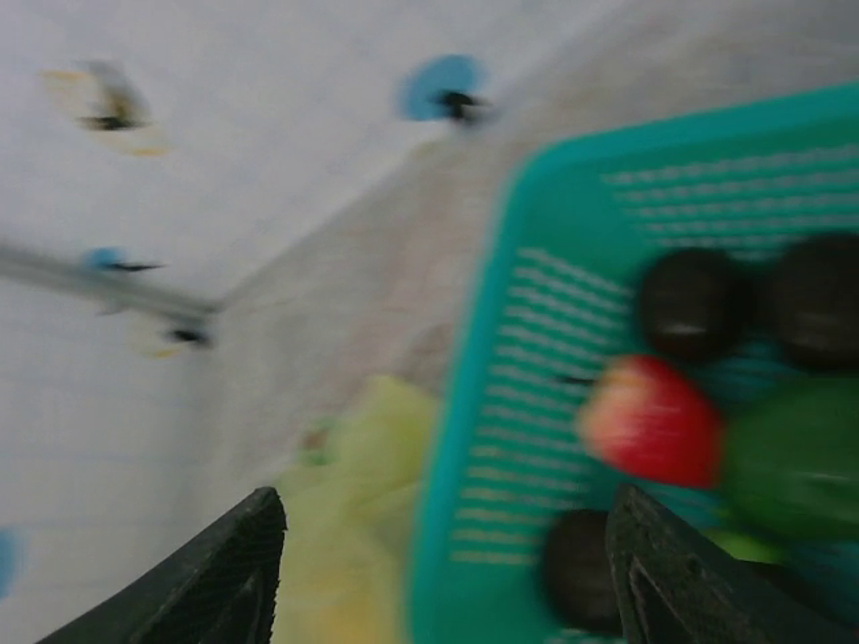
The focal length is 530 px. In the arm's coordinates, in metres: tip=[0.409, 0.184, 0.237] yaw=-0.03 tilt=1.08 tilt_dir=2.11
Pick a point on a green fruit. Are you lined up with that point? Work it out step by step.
Green fruit: at (792, 450)
Where the gripper would land, going straight down: (758, 525)
Offset right in the image ≈ 0.020 m
Offset up in the image ≈ 0.027 m
Image right, in the arm's axes = (cos(yaw), sin(yaw)) = (cos(-0.03), sin(-0.03)) = (1.000, -0.030)
Image up, in the arm's axes = (-sin(yaw), cos(yaw)) = (0.030, 1.000)
Move = offset right · image right + offset up · image up = 0.020 · (1.000, -0.030) + 0.027 · (0.030, 1.000) = (0.021, 0.026) m
Goal = tip + move = (0.409, 0.184) + (0.021, 0.026) = (0.430, 0.210) m
Length of the move = √(0.021² + 0.026²) = 0.033 m
Lined up (within 0.02 m)? 0.033 ≥ 0.02, so no
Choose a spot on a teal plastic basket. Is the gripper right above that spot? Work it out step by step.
Teal plastic basket: at (744, 180)
Where the gripper would land, going straight down: (758, 525)
Offset right in the image ≈ 0.031 m (as if seen from straight overhead; perspective puts the point's pixel left of the landing spot)
Offset up in the image ≈ 0.135 m
Image right, in the arm's axes = (cos(yaw), sin(yaw)) = (cos(-0.03), sin(-0.03)) = (1.000, -0.030)
Image up, in the arm's axes = (-sin(yaw), cos(yaw)) = (0.030, 1.000)
Move = offset right · image right + offset up · image up = 0.031 · (1.000, -0.030) + 0.135 · (0.030, 1.000) = (0.035, 0.134) m
Goal = tip + move = (0.409, 0.184) + (0.035, 0.134) = (0.444, 0.318) m
Length of the move = √(0.035² + 0.134²) = 0.138 m
Lined up (within 0.02 m)? 0.138 ≥ 0.02, so no
